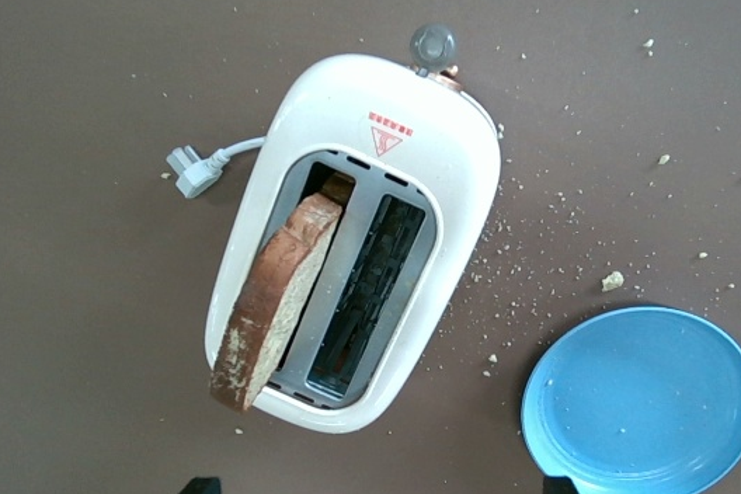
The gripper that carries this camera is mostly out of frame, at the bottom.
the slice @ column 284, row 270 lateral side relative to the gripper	left
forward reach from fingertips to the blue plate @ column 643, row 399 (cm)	31.1
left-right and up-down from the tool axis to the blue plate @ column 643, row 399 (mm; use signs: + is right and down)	+209, +69
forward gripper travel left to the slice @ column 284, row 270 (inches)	3.2
